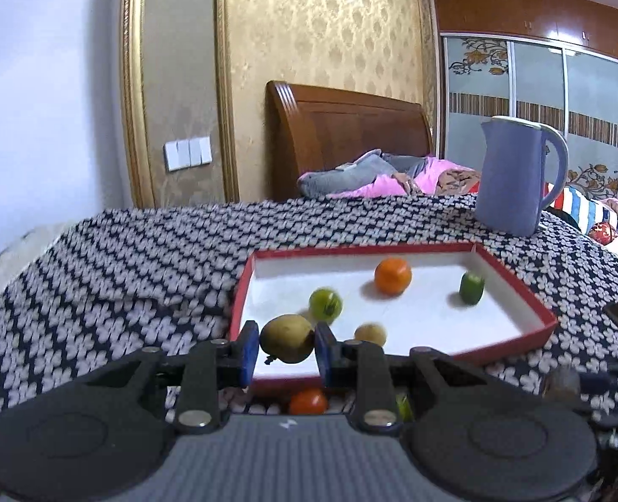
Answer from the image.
[request] Is it the round yellow-brown fruit at (287, 338) or point (288, 56) that's closer to the camera? Reply in plain English.
[reply] The round yellow-brown fruit at (287, 338) is the nearer one.
[request] Is it the case that point (458, 160) is closer to the camera than point (426, 386)?
[reply] no
[request] Does point (447, 85) lie farther from the camera than point (320, 58)?
[reply] yes
